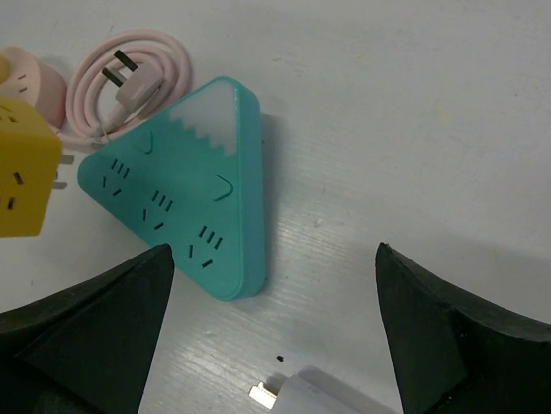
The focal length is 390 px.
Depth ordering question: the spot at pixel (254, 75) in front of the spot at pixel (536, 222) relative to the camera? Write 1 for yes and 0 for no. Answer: 0
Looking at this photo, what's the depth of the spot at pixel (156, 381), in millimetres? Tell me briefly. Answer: Close to 251 mm.
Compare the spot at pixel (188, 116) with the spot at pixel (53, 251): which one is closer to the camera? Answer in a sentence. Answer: The spot at pixel (188, 116) is closest.
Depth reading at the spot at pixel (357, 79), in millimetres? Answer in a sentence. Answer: I'd estimate 268 mm.
